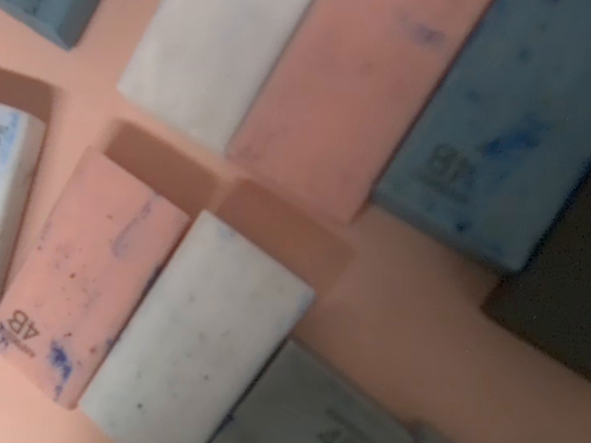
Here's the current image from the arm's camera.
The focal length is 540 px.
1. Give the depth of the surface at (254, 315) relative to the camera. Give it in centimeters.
About 9.9 cm
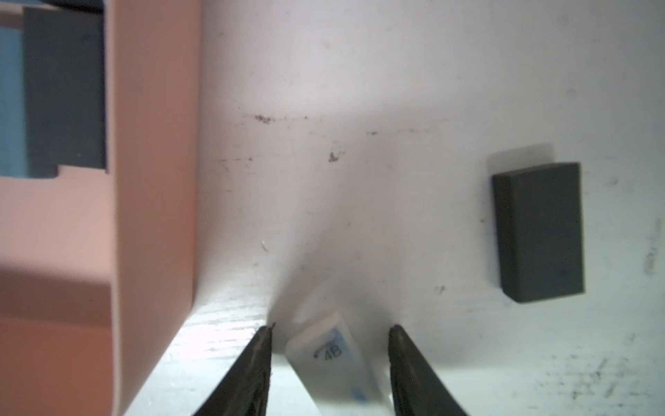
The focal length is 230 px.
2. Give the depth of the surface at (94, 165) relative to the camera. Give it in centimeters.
About 7.6 cm
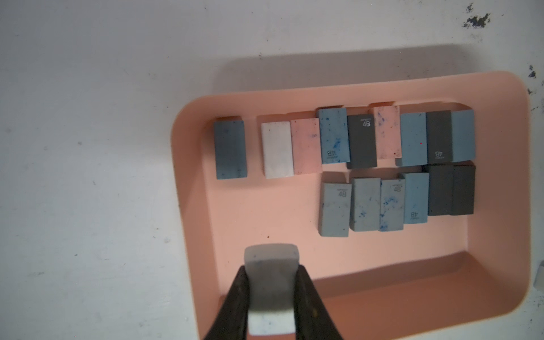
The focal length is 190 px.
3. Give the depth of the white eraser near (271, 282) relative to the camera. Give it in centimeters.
About 8.4 cm
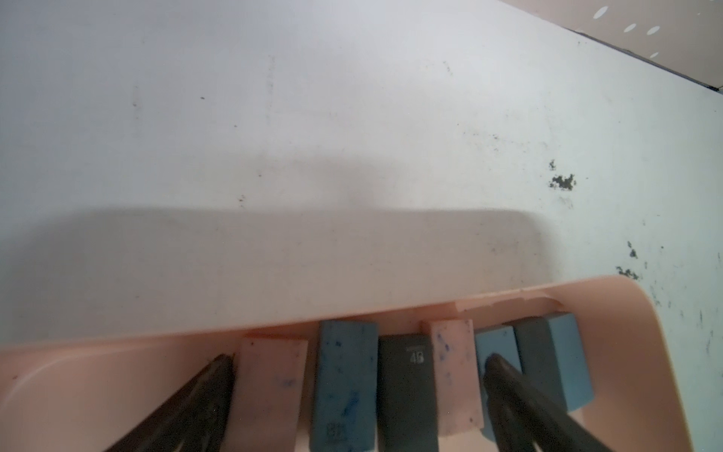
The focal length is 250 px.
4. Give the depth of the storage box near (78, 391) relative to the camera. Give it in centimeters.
About 8.2 cm
